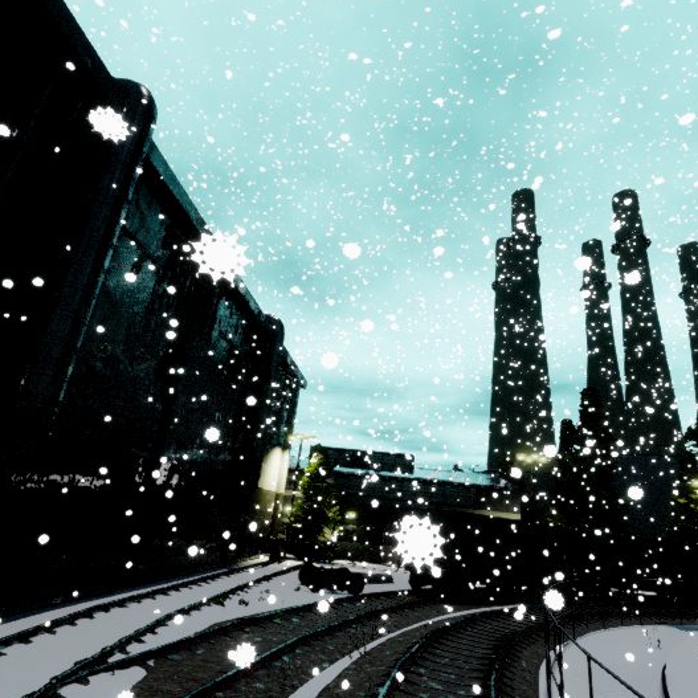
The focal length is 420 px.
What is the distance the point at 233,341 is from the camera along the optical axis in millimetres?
26383

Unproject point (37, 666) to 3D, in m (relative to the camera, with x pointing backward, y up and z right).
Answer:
(-7.62, -5.97, -5.82)

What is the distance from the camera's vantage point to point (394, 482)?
39.1 meters

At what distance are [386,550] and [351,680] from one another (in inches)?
1256

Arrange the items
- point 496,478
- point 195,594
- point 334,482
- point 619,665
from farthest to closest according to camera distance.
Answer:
point 496,478 > point 334,482 > point 195,594 > point 619,665

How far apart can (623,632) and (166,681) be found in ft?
65.0

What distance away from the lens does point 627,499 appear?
41692 millimetres

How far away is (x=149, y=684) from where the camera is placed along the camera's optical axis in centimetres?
765

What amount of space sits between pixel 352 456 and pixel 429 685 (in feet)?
113

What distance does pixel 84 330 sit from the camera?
38.7 feet

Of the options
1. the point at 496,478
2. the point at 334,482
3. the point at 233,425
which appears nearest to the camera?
the point at 233,425

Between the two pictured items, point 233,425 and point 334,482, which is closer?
point 233,425

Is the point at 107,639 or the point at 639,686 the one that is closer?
the point at 107,639

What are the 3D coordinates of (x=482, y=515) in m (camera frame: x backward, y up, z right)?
(-22.46, -9.19, 7.28)

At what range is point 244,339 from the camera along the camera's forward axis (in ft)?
92.0

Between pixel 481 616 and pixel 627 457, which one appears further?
pixel 627 457

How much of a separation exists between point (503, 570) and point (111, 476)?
20.2 meters

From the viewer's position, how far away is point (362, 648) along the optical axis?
1170cm

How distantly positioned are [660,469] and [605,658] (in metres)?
39.0

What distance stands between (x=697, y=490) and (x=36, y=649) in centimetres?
4773

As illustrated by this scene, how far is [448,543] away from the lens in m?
20.6

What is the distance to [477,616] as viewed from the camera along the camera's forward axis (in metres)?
16.5

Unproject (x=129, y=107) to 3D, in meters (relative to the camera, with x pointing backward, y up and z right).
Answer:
(-14.13, 7.59, -7.01)
